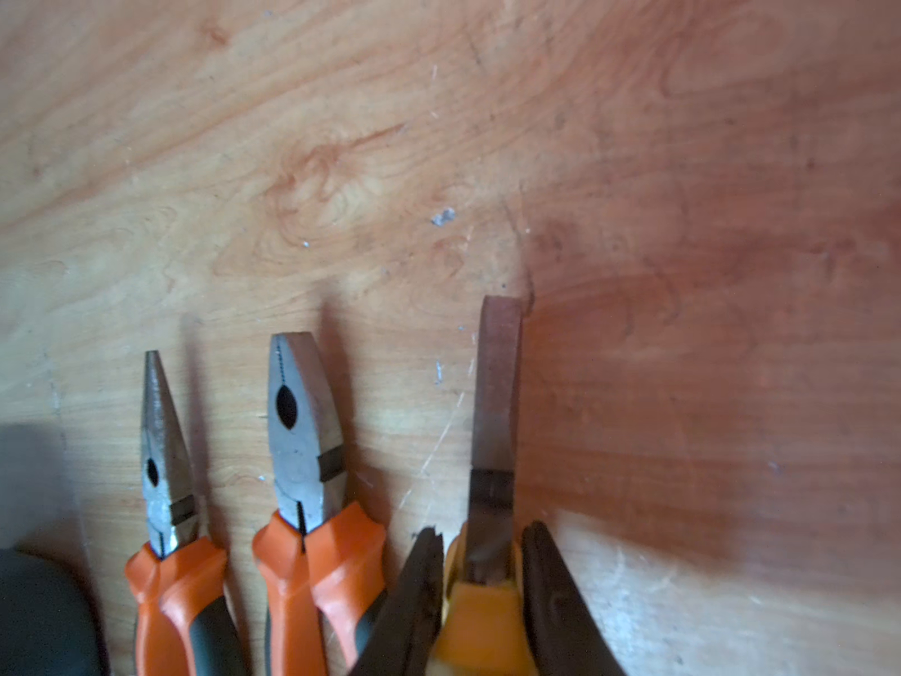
the pliers at pixel x=184, y=630 offset left or right: 11.6 cm left
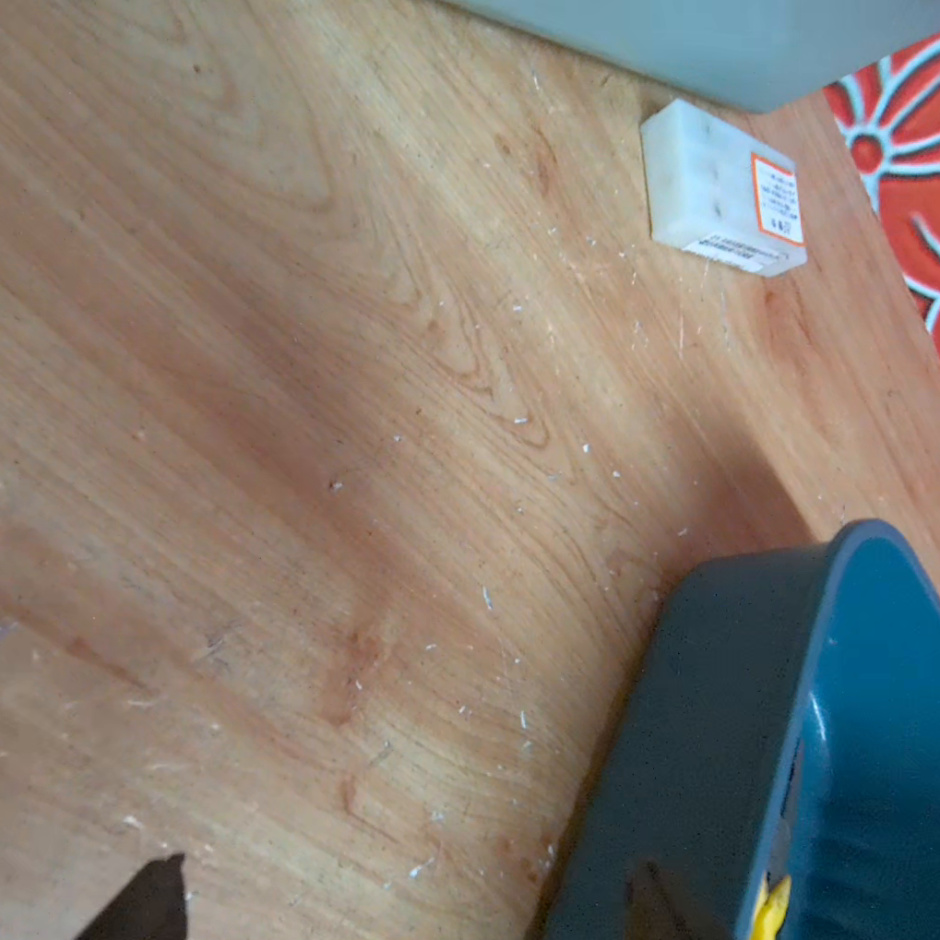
the blue tub at pixel x=808, y=674 offset left or right: 11.7 cm right
